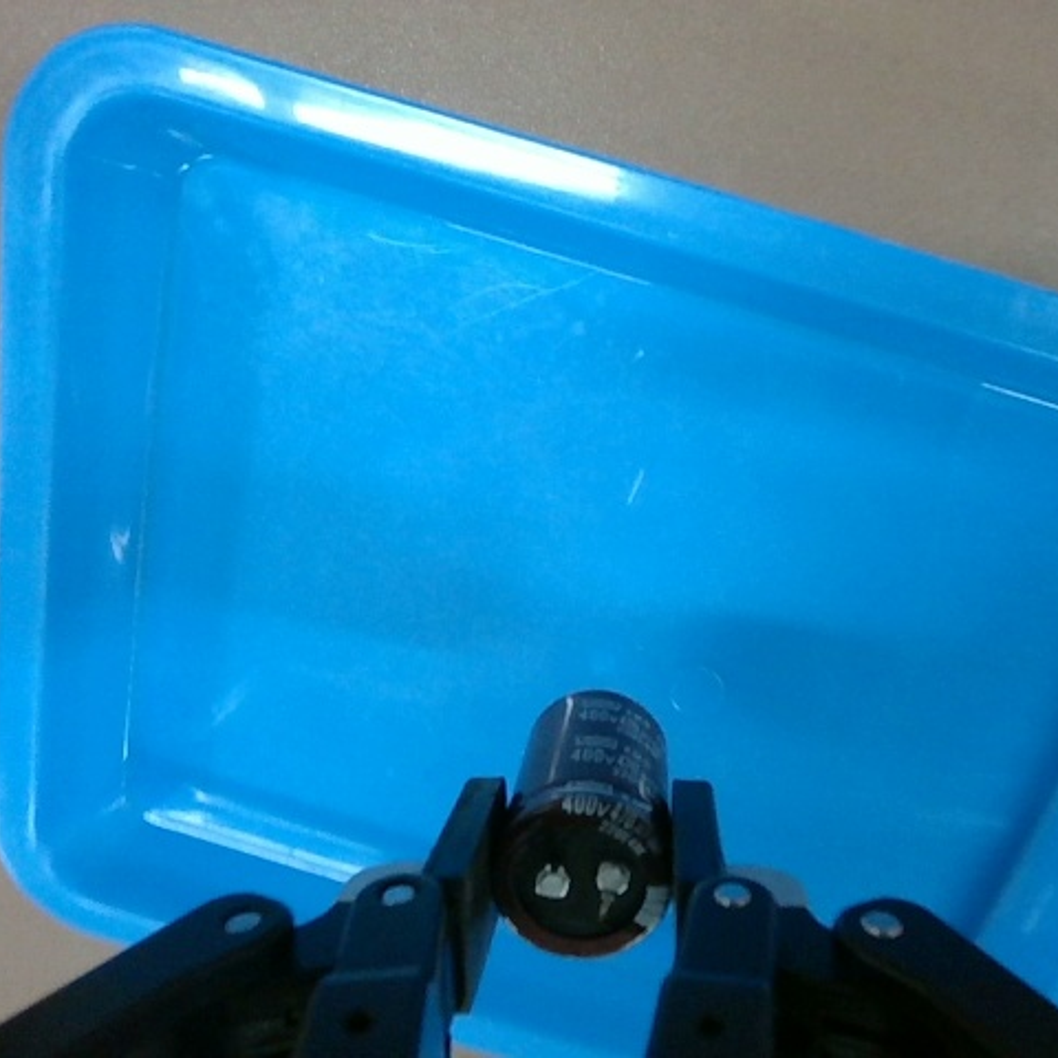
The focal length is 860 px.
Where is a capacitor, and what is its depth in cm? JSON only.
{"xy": [583, 823], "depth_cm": 13.3}
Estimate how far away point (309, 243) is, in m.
0.224
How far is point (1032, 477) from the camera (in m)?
0.230
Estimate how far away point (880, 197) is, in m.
0.212
